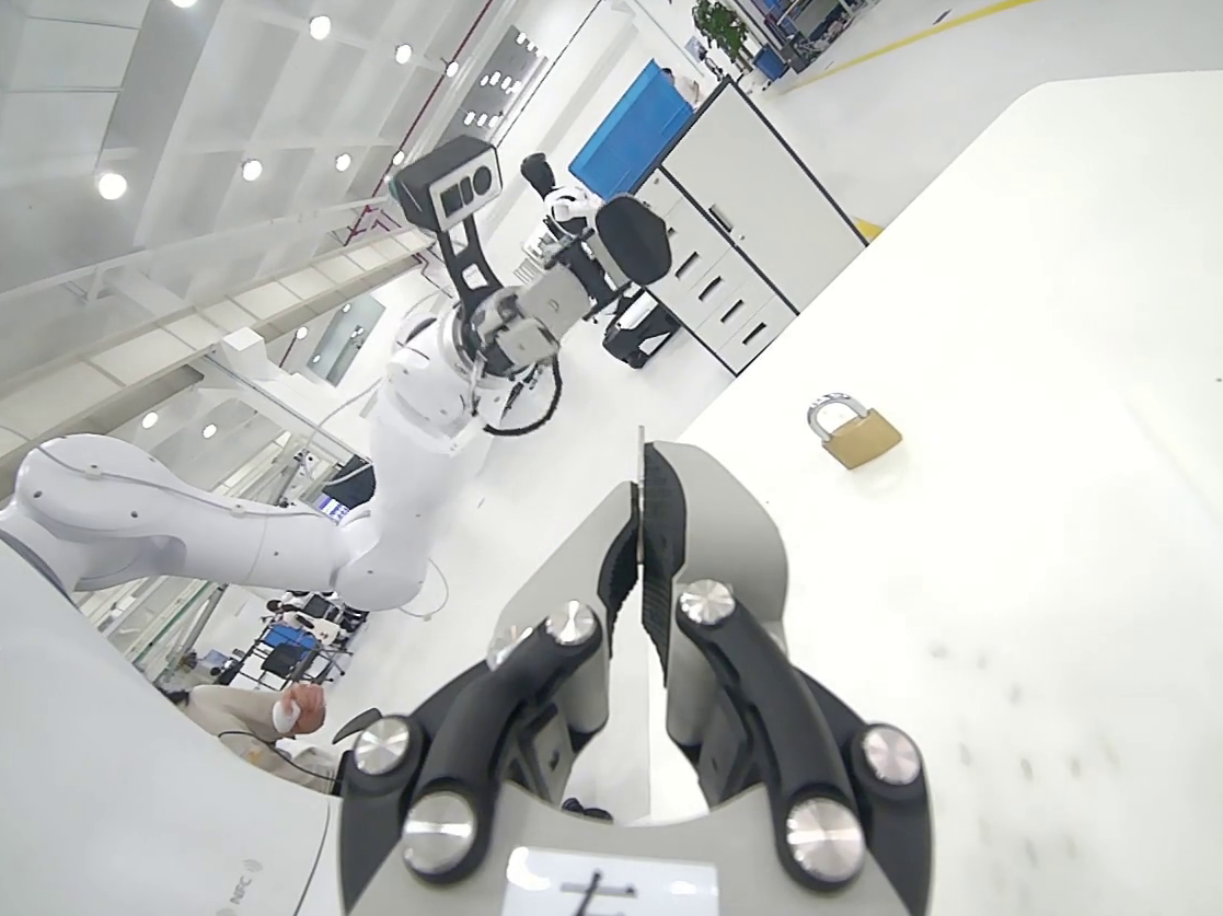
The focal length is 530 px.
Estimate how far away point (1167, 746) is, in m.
0.167
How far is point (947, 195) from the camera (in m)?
0.501
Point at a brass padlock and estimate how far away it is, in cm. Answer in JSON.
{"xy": [863, 438], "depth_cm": 37.2}
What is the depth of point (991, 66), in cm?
226.1
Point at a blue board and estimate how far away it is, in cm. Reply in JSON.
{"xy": [648, 117], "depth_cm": 179.8}
